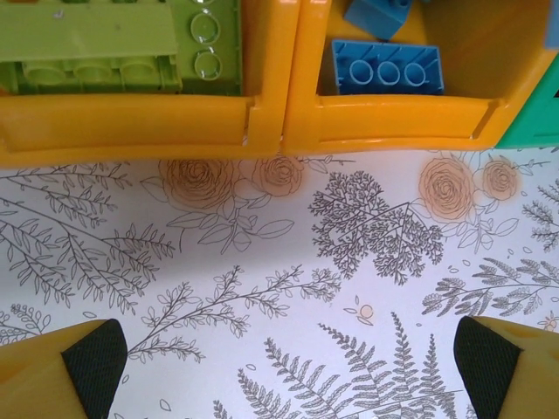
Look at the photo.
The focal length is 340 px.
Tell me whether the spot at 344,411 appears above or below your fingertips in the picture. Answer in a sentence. In the picture, the spot at 344,411 is below the fingertips.
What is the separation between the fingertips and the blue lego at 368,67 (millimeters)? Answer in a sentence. I'd put it at 143 mm.
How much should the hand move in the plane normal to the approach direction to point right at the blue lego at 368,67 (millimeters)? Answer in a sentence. You'd move 42 mm right and 62 mm up.
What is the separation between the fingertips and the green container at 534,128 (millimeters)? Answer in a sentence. I'd put it at 175 mm.
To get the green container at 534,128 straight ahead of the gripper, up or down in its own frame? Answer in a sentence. You'd move up.
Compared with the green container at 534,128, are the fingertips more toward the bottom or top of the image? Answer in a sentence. The fingertips are closer to the bottom edge than the green container at 534,128.
